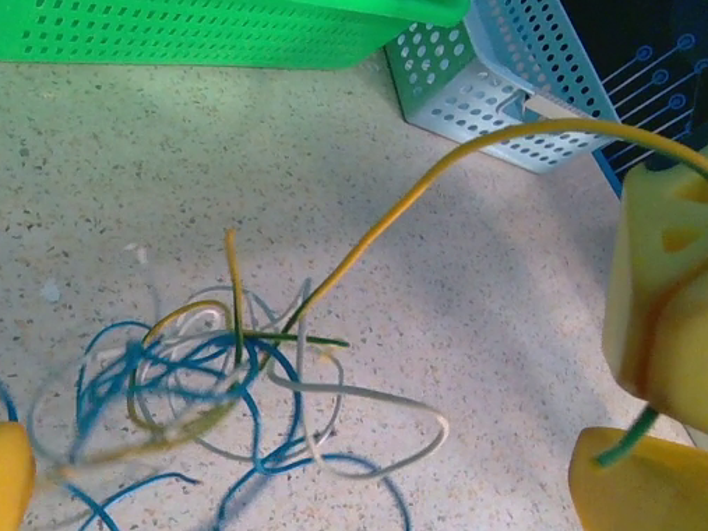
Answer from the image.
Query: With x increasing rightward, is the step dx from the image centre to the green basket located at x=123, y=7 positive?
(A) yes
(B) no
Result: B
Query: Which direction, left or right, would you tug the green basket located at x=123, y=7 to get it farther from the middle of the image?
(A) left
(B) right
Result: A
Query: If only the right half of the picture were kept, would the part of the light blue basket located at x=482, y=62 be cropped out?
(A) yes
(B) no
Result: B
